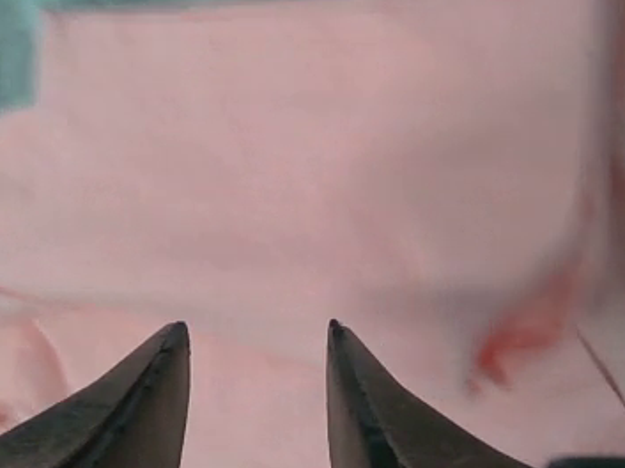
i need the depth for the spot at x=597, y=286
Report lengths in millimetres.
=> 209 millimetres.
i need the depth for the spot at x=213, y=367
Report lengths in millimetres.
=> 251 millimetres.
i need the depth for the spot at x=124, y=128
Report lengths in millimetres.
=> 235 millimetres.
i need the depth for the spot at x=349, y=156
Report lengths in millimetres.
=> 206 millimetres.
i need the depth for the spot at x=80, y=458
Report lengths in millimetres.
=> 78 millimetres.
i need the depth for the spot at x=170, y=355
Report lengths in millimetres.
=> 126 millimetres.
